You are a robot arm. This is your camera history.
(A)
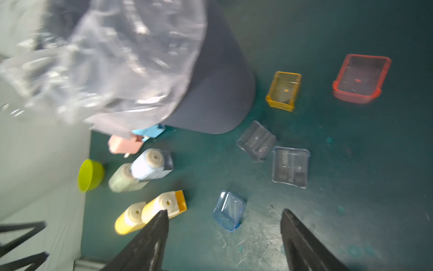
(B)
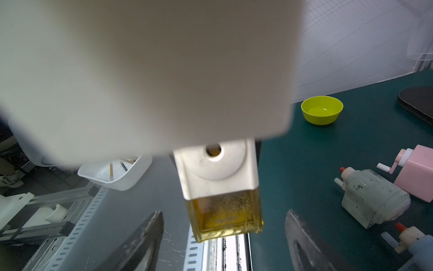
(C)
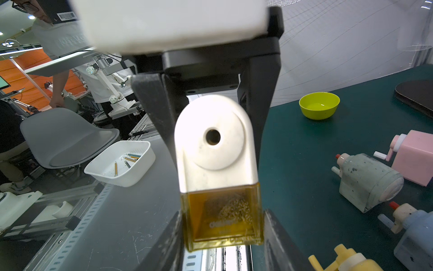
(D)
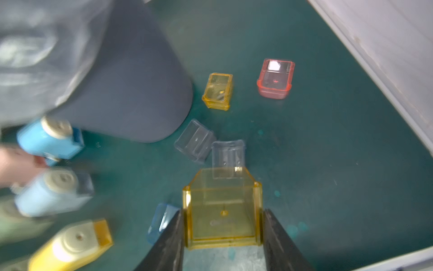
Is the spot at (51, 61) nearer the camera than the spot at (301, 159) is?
Yep.
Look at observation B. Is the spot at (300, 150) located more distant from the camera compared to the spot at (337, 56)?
Nope.
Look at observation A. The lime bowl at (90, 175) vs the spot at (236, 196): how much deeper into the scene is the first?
Around 11.0 inches.
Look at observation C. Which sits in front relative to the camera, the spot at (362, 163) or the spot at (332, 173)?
The spot at (362, 163).
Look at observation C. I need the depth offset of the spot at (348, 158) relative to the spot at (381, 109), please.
Around -7.3 inches.
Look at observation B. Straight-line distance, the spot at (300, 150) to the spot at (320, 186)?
Around 4.4 inches.
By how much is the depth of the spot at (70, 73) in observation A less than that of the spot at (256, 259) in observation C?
6.7 inches.
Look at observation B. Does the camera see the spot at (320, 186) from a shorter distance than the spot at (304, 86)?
Yep.
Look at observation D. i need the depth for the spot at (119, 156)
Around 13.5 inches.
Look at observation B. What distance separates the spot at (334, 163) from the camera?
Around 15.2 inches.
